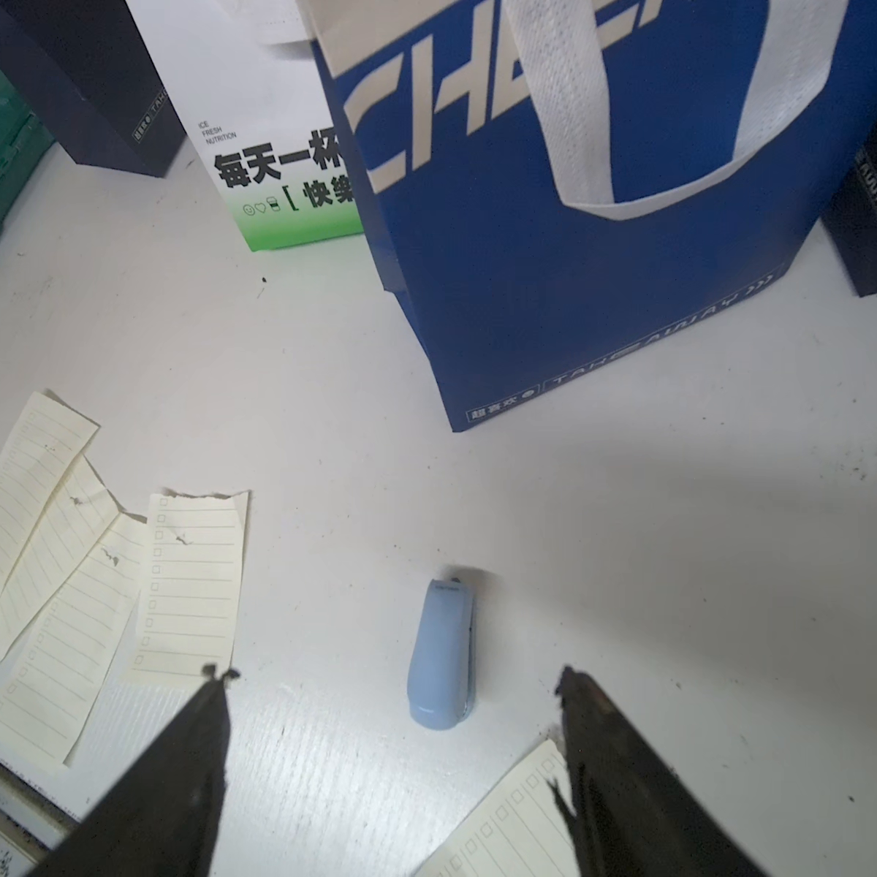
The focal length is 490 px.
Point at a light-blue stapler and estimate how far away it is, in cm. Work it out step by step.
Location: (441, 652)
Edge pixels: (412, 654), (474, 654)
Apparent size = 474 - 412 = 62 px
Actual size ≈ 2.9 cm
Depth = focal length × actual size / apparent size = 490 × 2.9 / 62 = 22.9 cm
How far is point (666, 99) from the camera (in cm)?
16.7
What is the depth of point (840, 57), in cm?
16.6
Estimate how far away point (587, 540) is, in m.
0.253
